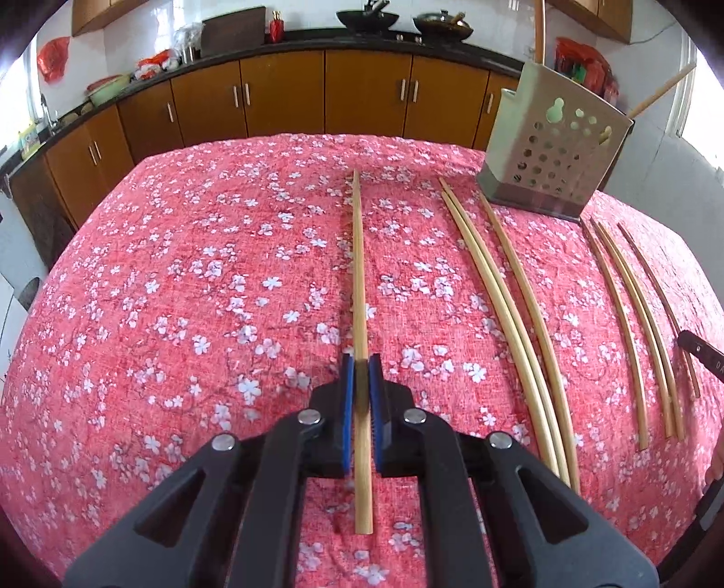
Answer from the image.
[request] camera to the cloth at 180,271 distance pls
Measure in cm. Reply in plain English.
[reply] Relative to the camera, the cloth at 180,271 sits at a depth of 15.9 cm.
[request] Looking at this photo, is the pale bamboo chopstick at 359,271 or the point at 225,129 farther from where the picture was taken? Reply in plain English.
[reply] For the pale bamboo chopstick at 359,271 versus the point at 225,129, the deeper object is the point at 225,129.
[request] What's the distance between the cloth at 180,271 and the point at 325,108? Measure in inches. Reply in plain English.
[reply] A straight line from the cloth at 180,271 to the point at 325,108 would be 48.0 in long.
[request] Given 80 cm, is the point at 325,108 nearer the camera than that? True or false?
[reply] false
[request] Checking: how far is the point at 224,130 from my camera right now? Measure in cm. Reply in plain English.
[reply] The distance between the lens and the point at 224,130 is 106.3 cm.
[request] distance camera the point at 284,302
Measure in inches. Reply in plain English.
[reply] Measured from the camera, the point at 284,302 is 5.9 in away.
